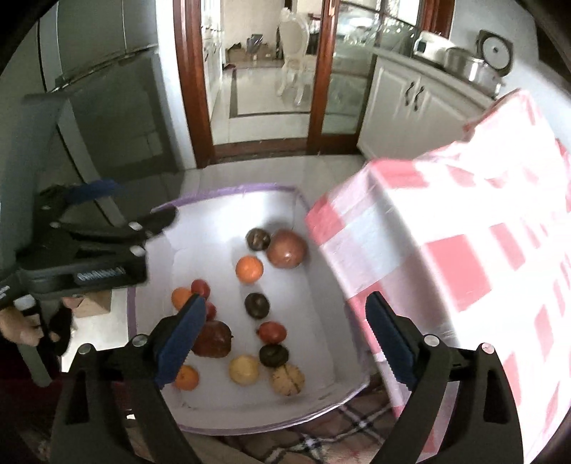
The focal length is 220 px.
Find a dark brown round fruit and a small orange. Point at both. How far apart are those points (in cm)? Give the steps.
Dark brown round fruit: pixel (256, 303), depth ~ 32.9 cm
Small orange: pixel (248, 268), depth ~ 35.9 cm
Offset across the image ~ 5.4 cm
Depth offset = 35.9 - 32.9 = 3.0 cm
Distance = sqrt(offset across the image**2 + depth offset**2) = sqrt(5.4**2 + 3.0**2) = 6.2 cm
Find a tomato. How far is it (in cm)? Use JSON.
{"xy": [199, 287], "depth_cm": 34.3}
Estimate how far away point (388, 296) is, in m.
0.167
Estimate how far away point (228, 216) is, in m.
0.386
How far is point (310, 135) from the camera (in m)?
1.441
